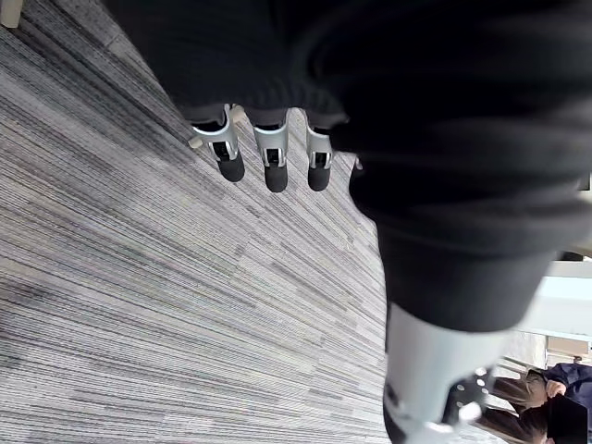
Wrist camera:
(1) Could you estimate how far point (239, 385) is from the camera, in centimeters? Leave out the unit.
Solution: 72.3
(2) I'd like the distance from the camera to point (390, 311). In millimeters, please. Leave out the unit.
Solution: 69
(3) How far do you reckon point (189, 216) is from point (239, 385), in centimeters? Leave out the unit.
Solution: 44.8
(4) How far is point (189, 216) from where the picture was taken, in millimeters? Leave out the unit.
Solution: 646
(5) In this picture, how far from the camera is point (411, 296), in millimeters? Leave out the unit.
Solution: 61
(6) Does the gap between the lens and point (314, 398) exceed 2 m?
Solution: No.
